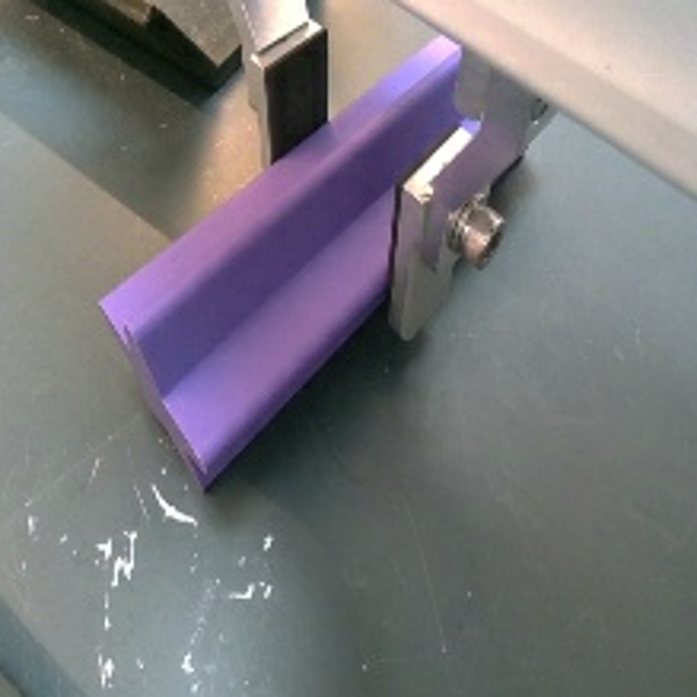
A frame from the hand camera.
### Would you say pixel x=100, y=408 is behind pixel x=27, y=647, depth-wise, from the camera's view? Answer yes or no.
Yes

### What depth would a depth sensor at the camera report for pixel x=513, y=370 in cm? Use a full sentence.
Pixel x=513, y=370 has a depth from the camera of 14.9 cm.

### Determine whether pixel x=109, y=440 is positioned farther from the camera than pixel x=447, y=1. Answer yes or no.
Yes

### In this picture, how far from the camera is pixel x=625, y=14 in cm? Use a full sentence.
Measured from the camera, pixel x=625, y=14 is 6.1 cm away.

